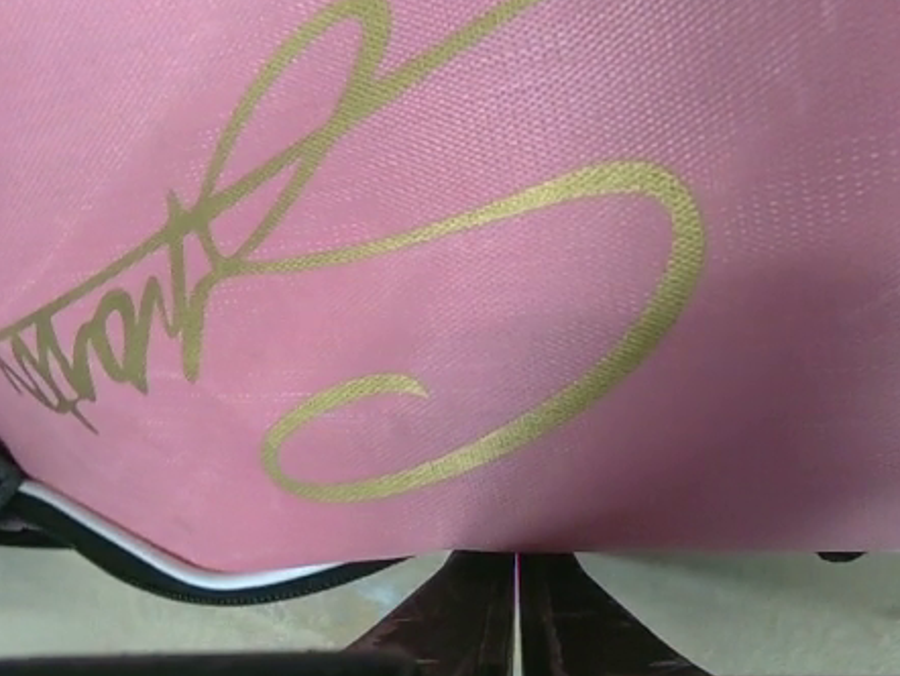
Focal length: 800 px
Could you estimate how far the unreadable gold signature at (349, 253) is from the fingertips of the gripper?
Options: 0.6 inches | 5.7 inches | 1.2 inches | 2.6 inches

2.6 inches

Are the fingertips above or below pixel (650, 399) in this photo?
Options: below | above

below

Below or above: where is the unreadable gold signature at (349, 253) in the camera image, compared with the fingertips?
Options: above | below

above

